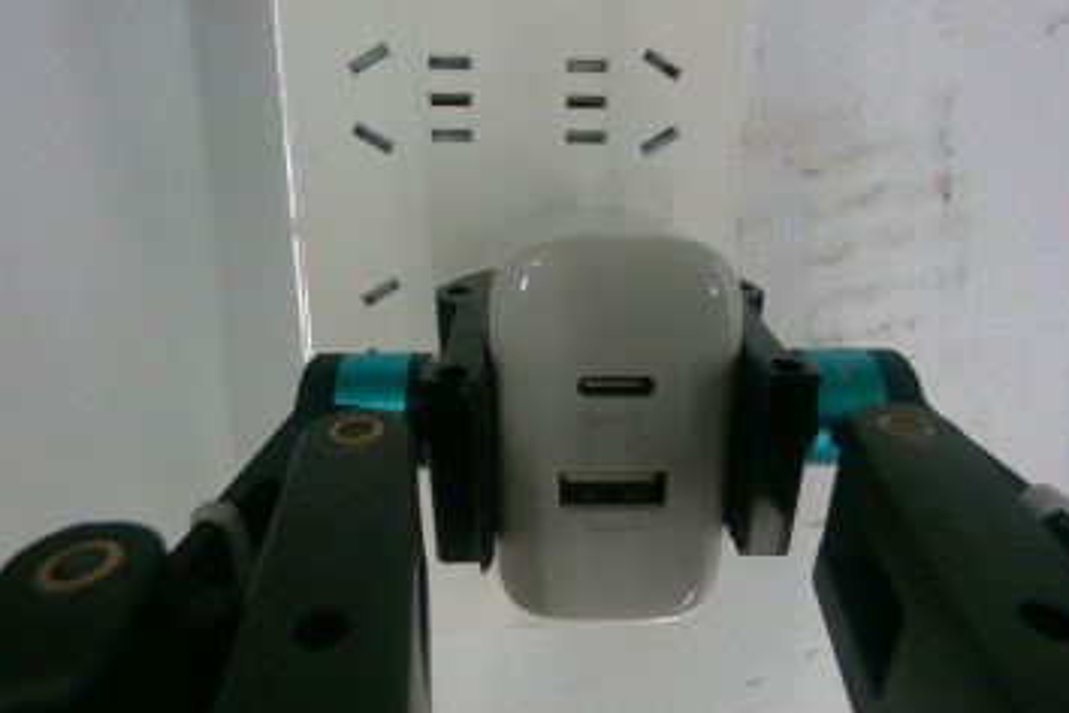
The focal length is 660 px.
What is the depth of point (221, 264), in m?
0.15
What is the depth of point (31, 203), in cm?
14.4
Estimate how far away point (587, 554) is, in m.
0.10
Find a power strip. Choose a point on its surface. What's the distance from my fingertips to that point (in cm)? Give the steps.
Where the fingertips would meet: at (591, 400), depth ≈ 11.2 cm
Power strip: at (484, 113), depth ≈ 12.1 cm
Forward = object depth - fingertip depth = 12.1 - 11.2 = 0.9 cm
Right of the fingertips ≈ -1.9 cm
Down from the fingertips ≈ -5.3 cm
Distance = √(forward² + right² + down²) = √(0.9² + (-1.9)² + (-5.3)²) = 5.7 cm
